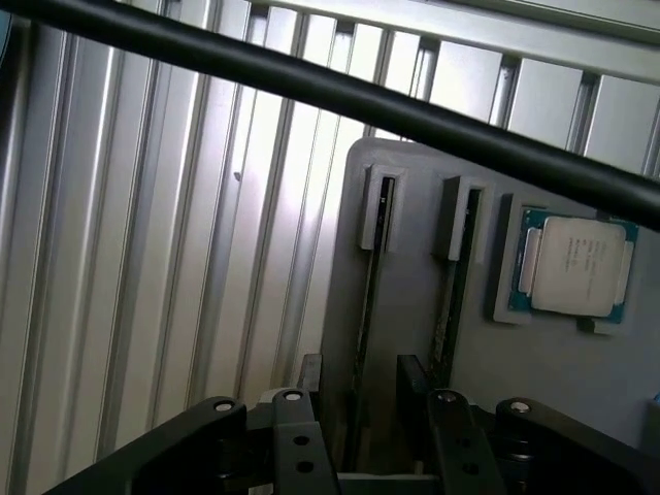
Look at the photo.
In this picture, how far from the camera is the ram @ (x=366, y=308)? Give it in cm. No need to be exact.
Close to 19 cm.
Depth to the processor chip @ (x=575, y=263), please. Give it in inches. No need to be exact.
It's roughly 7 in from the lens.
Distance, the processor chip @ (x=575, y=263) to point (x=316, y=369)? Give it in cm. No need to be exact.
Close to 12 cm.
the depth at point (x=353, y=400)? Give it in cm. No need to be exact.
Depth: 19 cm.
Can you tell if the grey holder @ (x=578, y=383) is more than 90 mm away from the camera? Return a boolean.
true
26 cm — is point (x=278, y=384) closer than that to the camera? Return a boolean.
true
